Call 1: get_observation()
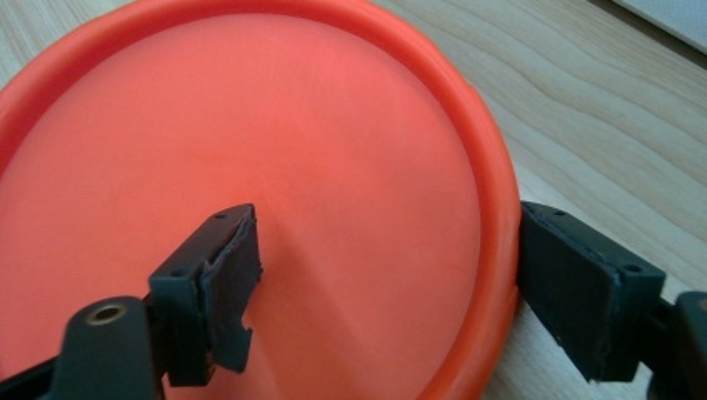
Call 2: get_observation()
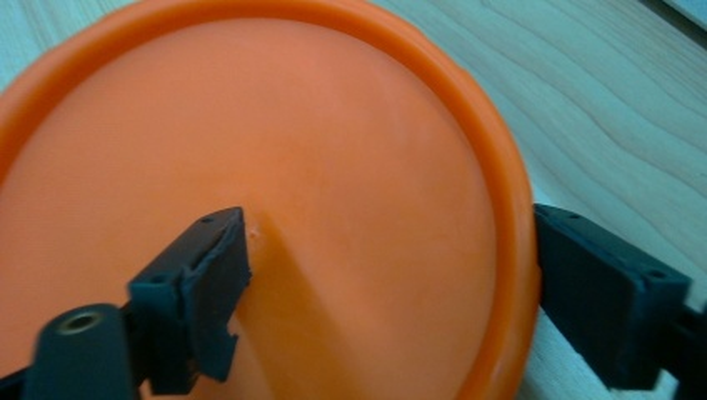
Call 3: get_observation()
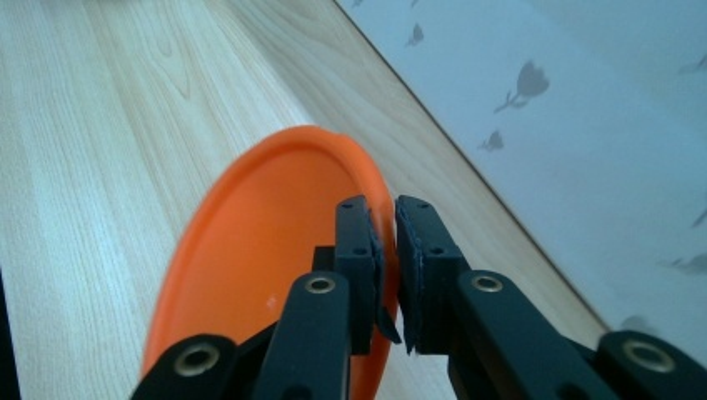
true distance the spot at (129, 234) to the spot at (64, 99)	124 millimeters.
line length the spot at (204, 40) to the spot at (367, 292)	291 millimeters.
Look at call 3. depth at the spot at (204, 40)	295 millimeters.
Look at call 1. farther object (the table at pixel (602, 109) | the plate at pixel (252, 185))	The table.
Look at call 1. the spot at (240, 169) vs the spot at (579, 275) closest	The spot at (579, 275).
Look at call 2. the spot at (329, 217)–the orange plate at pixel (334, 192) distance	7 millimeters.
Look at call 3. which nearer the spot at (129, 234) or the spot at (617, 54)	The spot at (617, 54).
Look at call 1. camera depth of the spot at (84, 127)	116 millimeters.
